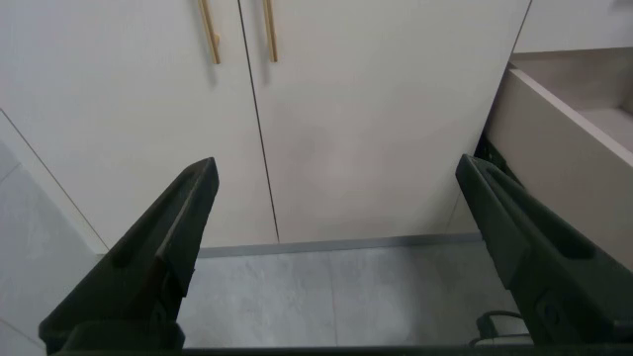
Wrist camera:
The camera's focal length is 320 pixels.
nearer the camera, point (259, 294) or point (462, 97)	Point (462, 97).
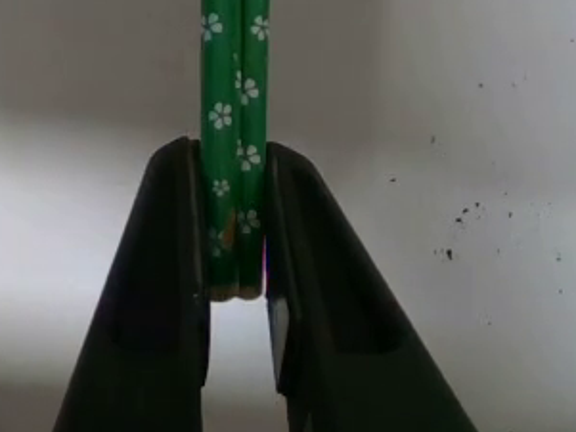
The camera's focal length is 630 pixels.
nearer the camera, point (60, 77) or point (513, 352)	Point (60, 77).
